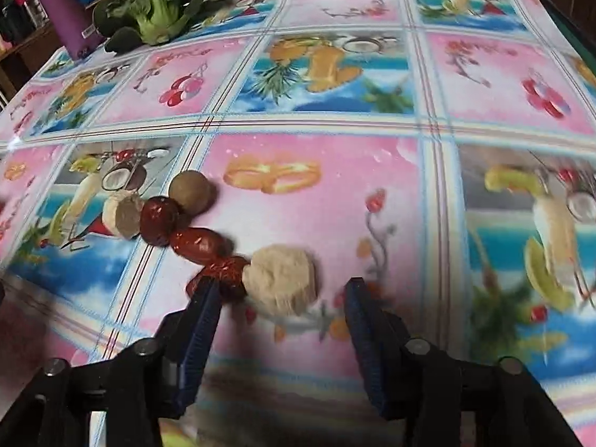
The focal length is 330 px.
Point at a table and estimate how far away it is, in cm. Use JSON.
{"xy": [471, 97], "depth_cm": 17.7}
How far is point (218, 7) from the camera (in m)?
0.37
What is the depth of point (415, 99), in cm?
18.4
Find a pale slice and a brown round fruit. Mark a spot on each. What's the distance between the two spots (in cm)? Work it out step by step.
Pale slice: pixel (124, 216), depth ≈ 15.1 cm
Brown round fruit: pixel (192, 192), depth ≈ 15.2 cm
Difference in the image plane ≈ 3.9 cm
Depth difference = 15.2 - 15.1 = 0.1 cm
Total distance = √(difference in the image plane² + depth difference²) = √(3.9² + 0.1²) = 3.9 cm
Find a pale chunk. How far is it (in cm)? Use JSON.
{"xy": [284, 282], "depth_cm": 12.0}
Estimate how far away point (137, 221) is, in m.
0.16
